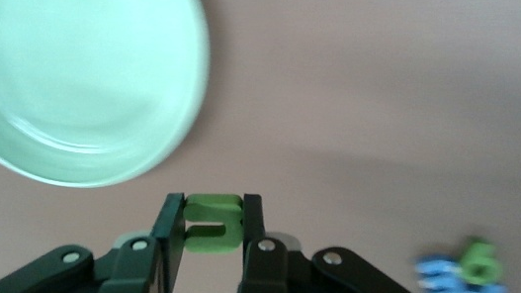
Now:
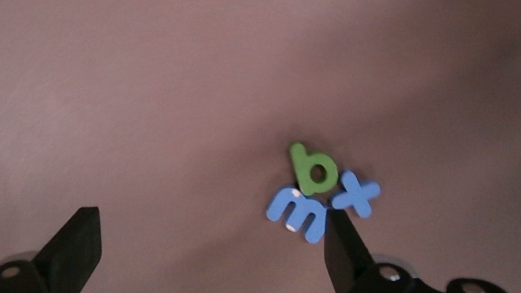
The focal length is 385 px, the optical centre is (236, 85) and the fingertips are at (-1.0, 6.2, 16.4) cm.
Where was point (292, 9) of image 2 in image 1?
out of view
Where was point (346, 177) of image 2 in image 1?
[497, 288]
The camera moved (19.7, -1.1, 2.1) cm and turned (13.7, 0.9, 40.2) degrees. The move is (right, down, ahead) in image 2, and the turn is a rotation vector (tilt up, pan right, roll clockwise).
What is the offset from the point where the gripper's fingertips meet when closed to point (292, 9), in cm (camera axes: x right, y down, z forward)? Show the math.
In image 1: out of view, so can't triangulate
Depth ≈ 23.2 cm
Right of the camera = (x - centre x) * depth / focal length = (292 - 236) * 23.2 / 385 = 3.4 cm
Down from the camera = (y - centre y) * depth / focal length = (9 - 85) * 23.2 / 385 = -4.6 cm
Offset = (right, down, depth) - fingertips = (3.4, -4.6, 23.2) - (-1.0, 6.2, 16.4) = (4.4, -10.8, 6.8) cm
Is that point where the fingertips would close? no
